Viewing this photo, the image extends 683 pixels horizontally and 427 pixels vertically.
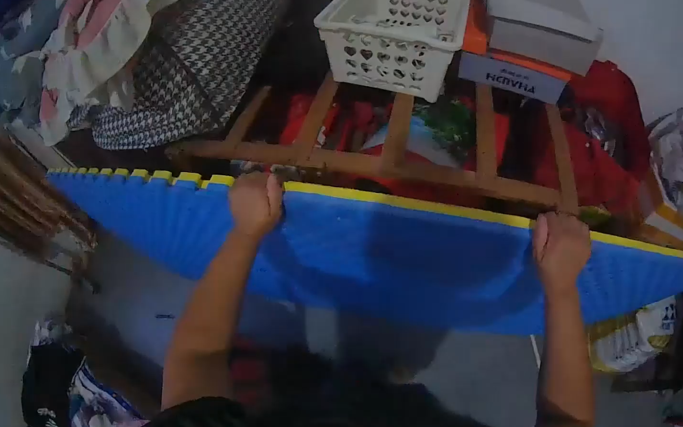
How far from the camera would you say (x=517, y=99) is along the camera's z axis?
2.758ft

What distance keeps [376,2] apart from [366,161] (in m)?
0.53

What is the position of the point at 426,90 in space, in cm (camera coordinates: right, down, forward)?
(16.0, -24.0, 52.0)

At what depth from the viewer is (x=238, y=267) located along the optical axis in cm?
37.8

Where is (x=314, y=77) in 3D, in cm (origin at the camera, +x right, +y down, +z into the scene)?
(-7.9, -36.7, 73.7)

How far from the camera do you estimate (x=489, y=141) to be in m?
0.48

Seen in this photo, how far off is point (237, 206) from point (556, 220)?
0.43 metres

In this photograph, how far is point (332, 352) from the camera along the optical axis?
3.916ft

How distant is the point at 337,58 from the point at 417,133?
22.3cm

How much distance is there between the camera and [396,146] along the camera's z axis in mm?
500

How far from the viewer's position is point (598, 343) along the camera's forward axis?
895 mm

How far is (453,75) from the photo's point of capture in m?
0.57

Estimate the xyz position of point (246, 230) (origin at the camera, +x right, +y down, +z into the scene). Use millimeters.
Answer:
(-132, 22, 396)

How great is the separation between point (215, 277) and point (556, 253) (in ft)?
1.41

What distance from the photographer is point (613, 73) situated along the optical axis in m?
0.50

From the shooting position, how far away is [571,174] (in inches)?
16.69
